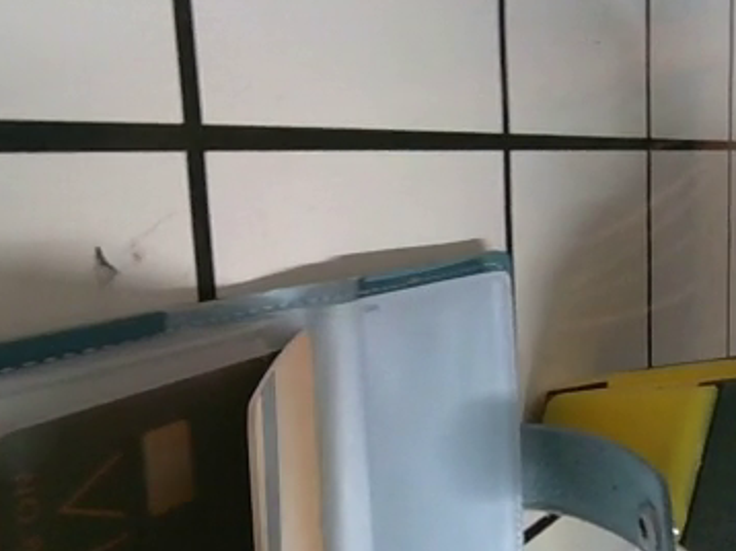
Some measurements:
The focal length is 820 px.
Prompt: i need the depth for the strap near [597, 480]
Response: 189 mm

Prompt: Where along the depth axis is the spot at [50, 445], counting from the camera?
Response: 86 mm

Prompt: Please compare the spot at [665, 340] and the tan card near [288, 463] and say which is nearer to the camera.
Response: the tan card near [288, 463]

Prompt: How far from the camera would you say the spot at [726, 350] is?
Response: 370 mm

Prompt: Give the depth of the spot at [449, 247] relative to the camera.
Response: 181 mm

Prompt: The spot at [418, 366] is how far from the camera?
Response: 153 mm

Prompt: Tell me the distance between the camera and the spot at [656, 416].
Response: 191 mm

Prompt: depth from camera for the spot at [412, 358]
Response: 151 mm

